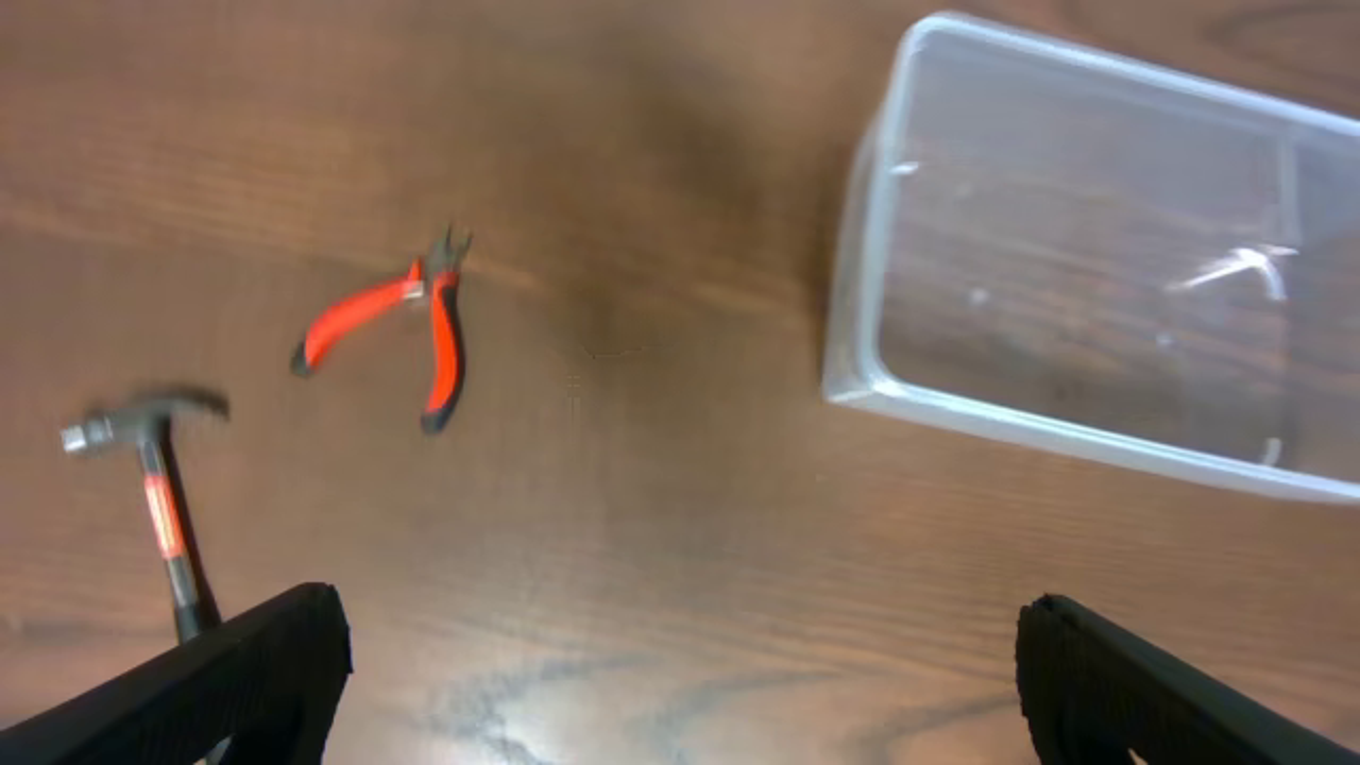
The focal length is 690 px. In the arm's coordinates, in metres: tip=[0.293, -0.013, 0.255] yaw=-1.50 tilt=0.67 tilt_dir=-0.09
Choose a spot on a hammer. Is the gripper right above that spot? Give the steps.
Hammer: at (134, 423)
Going straight down, the gripper lands at: (612, 551)
Offset right in the picture: about -0.234 m
Offset up in the picture: about 0.058 m
Picture right, in the arm's axes = (cos(yaw), sin(yaw)) = (cos(-1.50), sin(-1.50)) = (0.071, -0.997)
Picture up, in the arm's axes = (-sin(yaw), cos(yaw)) = (0.997, 0.071)
Move = offset right * picture right + offset up * picture up = -0.234 * (0.071, -0.997) + 0.058 * (0.997, 0.071) = (0.041, 0.237) m
New position = tip + move = (0.293, -0.013) + (0.041, 0.237) = (0.334, 0.224) m
Length of the move = sqrt(0.041^2 + 0.237^2) = 0.241 m
Lined up (within 0.02 m)? 0.241 >= 0.02, so no
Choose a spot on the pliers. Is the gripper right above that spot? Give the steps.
Pliers: at (428, 283)
Going straight down, the gripper lands at: (612, 551)
Offset right in the picture: about -0.103 m
Offset up in the picture: about 0.139 m
Picture right, in the arm's axes = (cos(yaw), sin(yaw)) = (cos(-1.50), sin(-1.50)) = (0.071, -0.997)
Picture up, in the arm's axes = (-sin(yaw), cos(yaw)) = (0.997, 0.071)
Move = offset right * picture right + offset up * picture up = -0.103 * (0.071, -0.997) + 0.139 * (0.997, 0.071) = (0.131, 0.113) m
New position = tip + move = (0.293, -0.013) + (0.131, 0.113) = (0.424, 0.100) m
Length of the move = sqrt(0.131^2 + 0.113^2) = 0.173 m
Lined up (within 0.02 m)? 0.173 >= 0.02, so no
